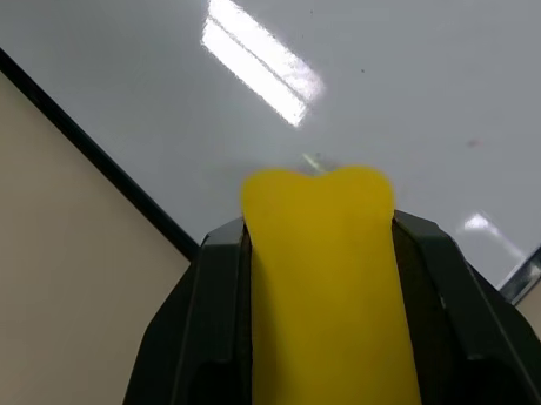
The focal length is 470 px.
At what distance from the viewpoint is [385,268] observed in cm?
8.8

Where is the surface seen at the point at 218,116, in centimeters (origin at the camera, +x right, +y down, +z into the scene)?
(-1.4, -2.4, 12.8)

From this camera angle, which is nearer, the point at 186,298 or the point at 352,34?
the point at 186,298

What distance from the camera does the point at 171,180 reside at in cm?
12.7

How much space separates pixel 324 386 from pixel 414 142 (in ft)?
0.228

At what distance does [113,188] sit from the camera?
129 mm

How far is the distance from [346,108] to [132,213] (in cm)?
6.5

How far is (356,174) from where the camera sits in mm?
98

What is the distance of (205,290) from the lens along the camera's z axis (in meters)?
0.072

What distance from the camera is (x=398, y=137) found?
0.121m

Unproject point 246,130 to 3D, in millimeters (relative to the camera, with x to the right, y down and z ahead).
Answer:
(-7, -20, 126)

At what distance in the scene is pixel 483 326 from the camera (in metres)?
0.065

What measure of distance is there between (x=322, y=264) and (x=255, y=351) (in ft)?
0.066

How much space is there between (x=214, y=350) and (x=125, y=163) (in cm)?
8.1

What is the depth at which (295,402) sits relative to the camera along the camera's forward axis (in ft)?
0.247

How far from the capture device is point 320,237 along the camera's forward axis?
0.091 m

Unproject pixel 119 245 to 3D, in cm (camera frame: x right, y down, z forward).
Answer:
(-4.1, 1.2, 12.5)

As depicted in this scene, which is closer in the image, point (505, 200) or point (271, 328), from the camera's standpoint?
point (271, 328)

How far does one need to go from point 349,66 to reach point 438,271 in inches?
2.78

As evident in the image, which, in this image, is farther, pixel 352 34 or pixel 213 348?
pixel 352 34

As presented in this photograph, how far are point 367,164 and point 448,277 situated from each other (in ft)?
0.179
